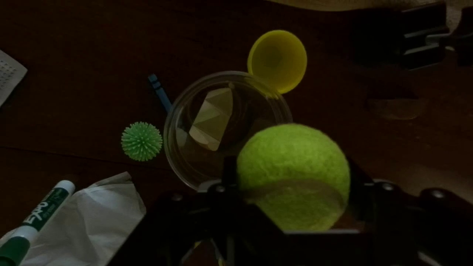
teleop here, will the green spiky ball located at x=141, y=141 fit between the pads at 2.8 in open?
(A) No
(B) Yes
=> (B)
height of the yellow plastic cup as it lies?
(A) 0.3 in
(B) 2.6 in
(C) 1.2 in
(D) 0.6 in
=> (C)
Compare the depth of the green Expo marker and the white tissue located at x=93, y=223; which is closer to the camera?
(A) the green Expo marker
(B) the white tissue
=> (A)
